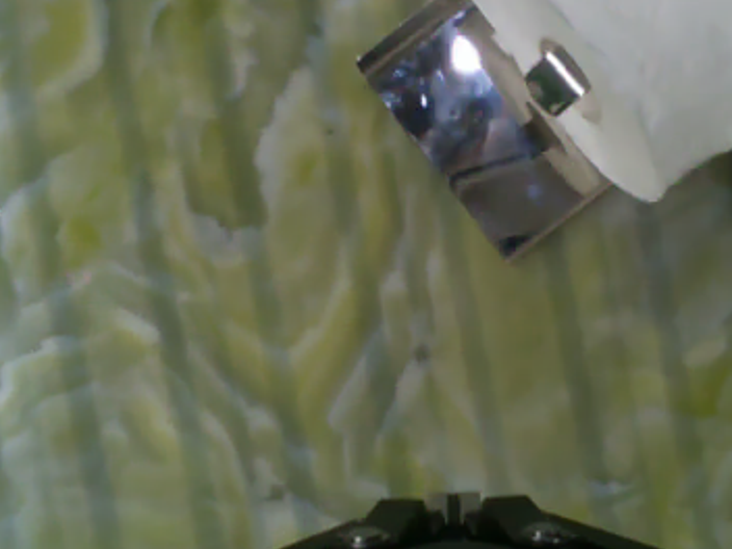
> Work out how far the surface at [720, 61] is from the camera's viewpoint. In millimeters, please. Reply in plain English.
The surface at [720, 61] is at a depth of 261 millimeters.
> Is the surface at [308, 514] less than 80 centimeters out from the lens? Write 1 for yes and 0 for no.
1
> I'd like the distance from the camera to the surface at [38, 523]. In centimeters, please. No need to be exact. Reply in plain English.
The estimated depth of the surface at [38, 523] from the camera is 40 centimeters.
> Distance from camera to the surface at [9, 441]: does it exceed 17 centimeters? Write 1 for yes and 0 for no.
1
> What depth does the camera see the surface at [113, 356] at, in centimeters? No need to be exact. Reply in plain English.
Seen from the camera, the surface at [113, 356] lies at a depth of 39 centimeters.
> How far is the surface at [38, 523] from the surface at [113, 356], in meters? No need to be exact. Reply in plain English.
The Euclidean distance from the surface at [38, 523] to the surface at [113, 356] measures 0.07 meters.
